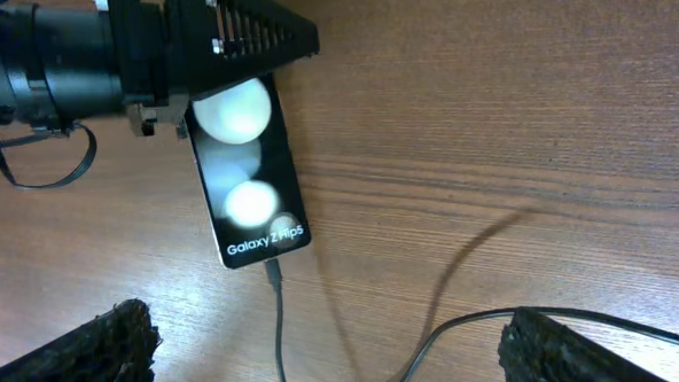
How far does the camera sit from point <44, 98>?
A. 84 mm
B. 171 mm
B.
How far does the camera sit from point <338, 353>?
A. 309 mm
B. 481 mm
A.
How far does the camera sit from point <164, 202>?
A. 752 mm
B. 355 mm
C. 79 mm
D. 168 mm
B.
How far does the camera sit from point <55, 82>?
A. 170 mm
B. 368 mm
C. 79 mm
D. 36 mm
A.
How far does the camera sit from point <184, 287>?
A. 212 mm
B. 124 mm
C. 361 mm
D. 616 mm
C.
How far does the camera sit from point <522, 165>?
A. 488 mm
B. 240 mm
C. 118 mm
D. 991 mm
B.
